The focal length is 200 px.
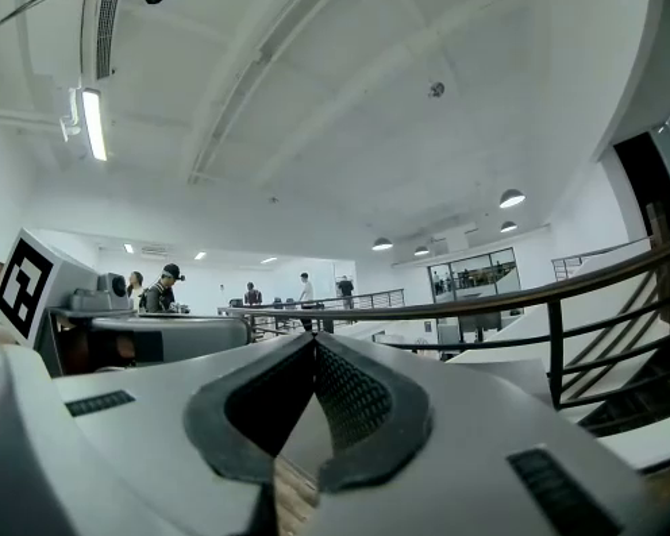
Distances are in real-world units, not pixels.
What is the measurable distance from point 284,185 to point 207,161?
1880mm

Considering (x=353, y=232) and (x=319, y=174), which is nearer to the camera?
(x=319, y=174)

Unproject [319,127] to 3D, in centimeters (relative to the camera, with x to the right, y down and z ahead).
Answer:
(-19.9, -209.0, 261.2)

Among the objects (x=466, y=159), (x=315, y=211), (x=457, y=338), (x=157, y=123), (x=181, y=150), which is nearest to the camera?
(x=157, y=123)

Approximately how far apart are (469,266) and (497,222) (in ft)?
5.741

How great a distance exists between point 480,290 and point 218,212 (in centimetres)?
818.4

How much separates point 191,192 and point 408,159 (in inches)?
181.03

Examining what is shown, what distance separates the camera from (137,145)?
2035 mm

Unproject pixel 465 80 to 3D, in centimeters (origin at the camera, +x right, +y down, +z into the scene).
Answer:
(197.3, -257.4, 195.5)

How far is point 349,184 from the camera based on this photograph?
4.628m

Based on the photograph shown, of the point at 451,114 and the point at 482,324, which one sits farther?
the point at 482,324

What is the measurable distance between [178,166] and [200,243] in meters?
1.583

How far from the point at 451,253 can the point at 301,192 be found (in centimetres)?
520.1

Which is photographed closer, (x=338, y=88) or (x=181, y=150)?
(x=338, y=88)

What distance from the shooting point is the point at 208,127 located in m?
2.059

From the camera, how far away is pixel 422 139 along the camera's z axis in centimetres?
328.1

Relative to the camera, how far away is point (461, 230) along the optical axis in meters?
6.164

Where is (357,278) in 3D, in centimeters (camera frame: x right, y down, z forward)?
(69.5, 34.2, 641.5)

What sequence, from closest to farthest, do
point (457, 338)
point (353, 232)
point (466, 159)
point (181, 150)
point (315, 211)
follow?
1. point (181, 150)
2. point (466, 159)
3. point (315, 211)
4. point (353, 232)
5. point (457, 338)

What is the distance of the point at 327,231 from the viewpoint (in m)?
5.601

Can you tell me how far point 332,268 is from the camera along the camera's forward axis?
6672 mm

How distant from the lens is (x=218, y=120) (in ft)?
6.447

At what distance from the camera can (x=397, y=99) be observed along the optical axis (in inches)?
92.41
